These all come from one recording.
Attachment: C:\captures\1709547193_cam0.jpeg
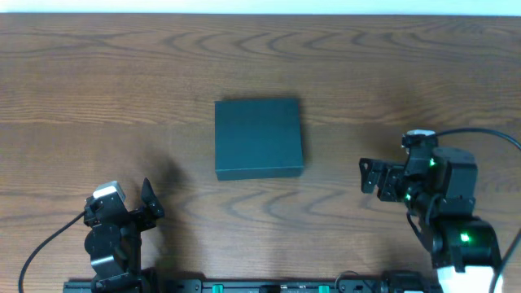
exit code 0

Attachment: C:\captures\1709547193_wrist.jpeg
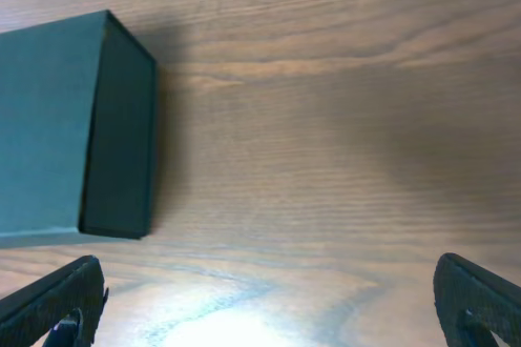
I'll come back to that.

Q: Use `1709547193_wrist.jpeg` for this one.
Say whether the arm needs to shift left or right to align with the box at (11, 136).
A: left
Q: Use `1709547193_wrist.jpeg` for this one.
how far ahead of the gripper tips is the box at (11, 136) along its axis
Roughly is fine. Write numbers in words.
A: seventeen centimetres
